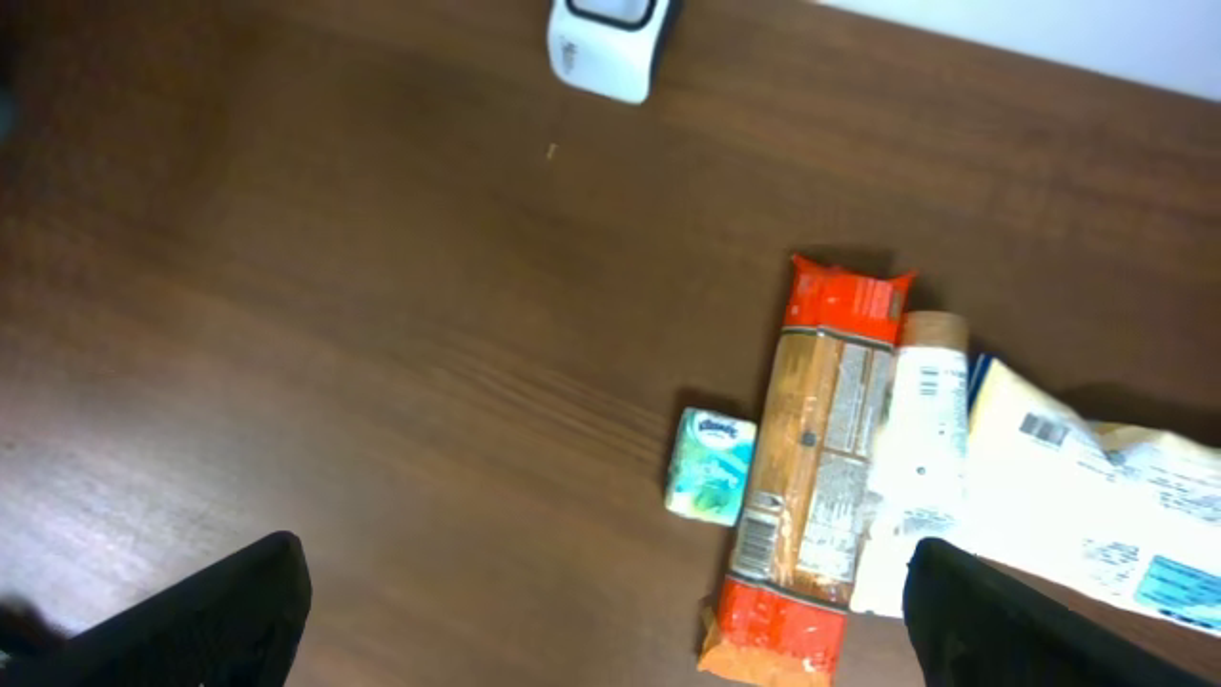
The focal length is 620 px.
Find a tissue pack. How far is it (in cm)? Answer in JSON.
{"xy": [710, 464], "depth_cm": 44.8}
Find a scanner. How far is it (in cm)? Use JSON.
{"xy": [609, 46], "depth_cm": 48.9}
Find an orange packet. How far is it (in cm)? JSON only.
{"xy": [811, 485], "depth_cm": 42.6}
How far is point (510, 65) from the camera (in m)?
0.566
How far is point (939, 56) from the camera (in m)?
0.526
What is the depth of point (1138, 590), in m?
0.406
